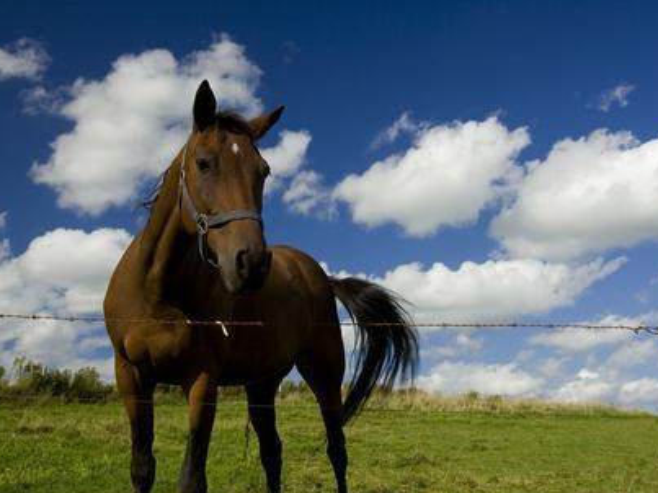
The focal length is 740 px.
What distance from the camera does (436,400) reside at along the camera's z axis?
1012 inches

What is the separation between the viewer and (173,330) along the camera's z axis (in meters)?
4.96

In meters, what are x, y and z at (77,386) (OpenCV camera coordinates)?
(-5.81, 3.25, 17.73)

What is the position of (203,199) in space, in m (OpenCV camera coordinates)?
(-0.77, -0.29, 4.69)

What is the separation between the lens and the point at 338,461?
292 inches

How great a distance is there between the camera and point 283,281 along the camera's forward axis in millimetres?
6979

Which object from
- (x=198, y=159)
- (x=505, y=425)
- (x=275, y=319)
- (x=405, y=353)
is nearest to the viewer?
(x=198, y=159)

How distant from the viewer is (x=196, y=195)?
15.6ft

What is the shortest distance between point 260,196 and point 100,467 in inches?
287

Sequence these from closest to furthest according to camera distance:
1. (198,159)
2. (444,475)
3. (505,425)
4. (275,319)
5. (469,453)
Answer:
1. (198,159)
2. (275,319)
3. (444,475)
4. (469,453)
5. (505,425)

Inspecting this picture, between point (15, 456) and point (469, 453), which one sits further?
point (469, 453)

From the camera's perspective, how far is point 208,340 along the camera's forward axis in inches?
199

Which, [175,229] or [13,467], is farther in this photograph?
[13,467]

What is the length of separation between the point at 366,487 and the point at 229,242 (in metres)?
6.32

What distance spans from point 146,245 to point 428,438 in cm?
1240

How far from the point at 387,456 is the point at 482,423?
8.33m

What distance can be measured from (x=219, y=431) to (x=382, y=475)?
4734mm

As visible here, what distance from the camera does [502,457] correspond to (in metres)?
13.8

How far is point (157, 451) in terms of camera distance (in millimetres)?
12241

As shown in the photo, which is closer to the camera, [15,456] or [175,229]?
[175,229]

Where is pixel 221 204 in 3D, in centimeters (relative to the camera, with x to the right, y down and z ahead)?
(-64, -25, 454)

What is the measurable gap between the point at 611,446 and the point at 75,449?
11.1m

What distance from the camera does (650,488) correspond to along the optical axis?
33.5 feet
